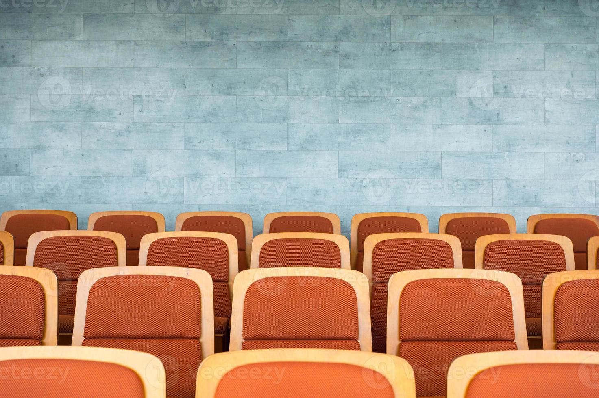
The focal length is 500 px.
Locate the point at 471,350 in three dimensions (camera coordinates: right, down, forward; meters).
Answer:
(0.71, 0.63, 2.09)

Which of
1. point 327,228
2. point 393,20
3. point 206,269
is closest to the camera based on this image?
point 206,269

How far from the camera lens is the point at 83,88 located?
6023 millimetres

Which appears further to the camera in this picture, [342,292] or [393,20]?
[393,20]

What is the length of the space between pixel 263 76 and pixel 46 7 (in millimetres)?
2745

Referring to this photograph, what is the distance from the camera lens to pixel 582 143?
602cm

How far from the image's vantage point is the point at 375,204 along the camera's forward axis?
19.9ft

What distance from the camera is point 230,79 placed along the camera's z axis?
237 inches

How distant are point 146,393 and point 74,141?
545 cm

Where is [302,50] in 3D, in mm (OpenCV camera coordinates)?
(39, -1780, 6012)

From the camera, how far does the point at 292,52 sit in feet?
19.7

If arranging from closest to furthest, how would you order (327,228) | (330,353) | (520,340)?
(330,353) < (520,340) < (327,228)

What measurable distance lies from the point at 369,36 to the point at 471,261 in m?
3.10

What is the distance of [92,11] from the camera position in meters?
6.04

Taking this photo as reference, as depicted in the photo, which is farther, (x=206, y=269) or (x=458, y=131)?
(x=458, y=131)

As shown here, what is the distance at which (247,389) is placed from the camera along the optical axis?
4.13 feet

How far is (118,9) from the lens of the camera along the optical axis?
6043 millimetres

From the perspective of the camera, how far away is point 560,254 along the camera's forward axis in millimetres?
3076

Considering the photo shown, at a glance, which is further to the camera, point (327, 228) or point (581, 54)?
point (581, 54)

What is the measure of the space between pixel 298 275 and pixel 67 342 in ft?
5.41

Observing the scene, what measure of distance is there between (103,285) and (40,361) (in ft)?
2.87

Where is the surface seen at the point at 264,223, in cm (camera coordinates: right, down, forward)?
(-31, 22, 453)

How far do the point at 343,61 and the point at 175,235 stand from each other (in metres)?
3.66
